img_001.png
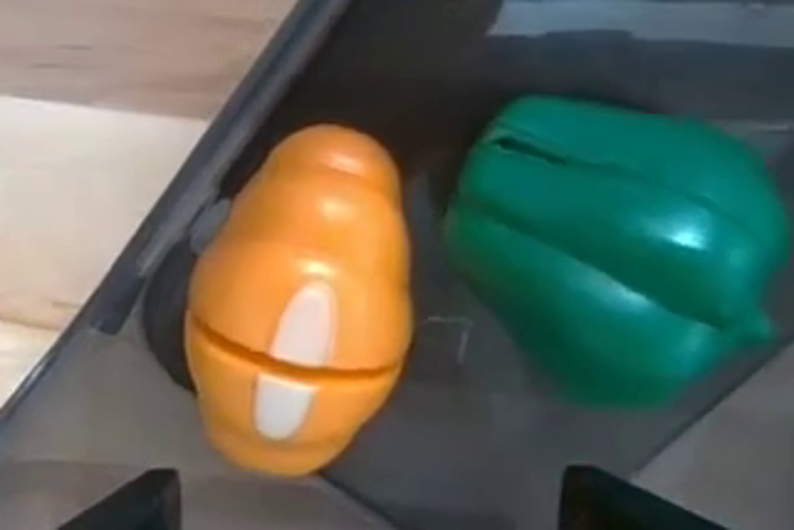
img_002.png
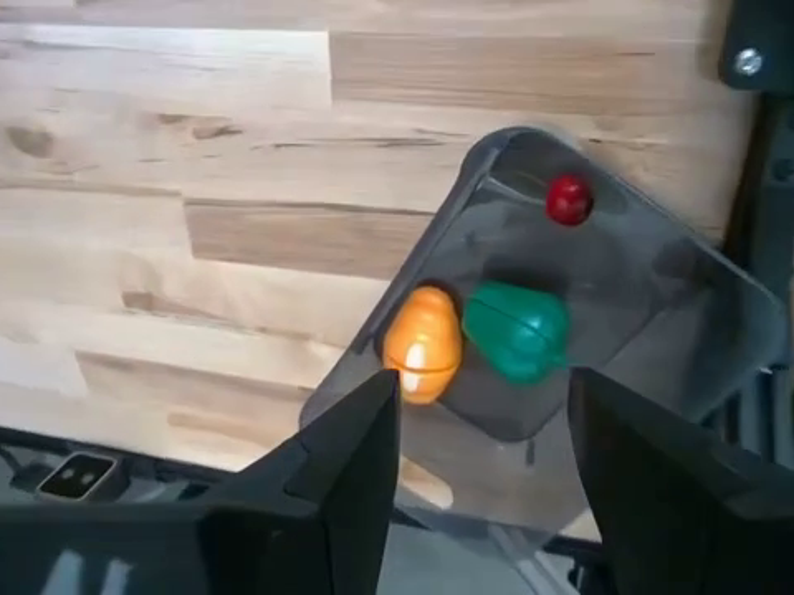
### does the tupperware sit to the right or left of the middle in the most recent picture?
Right

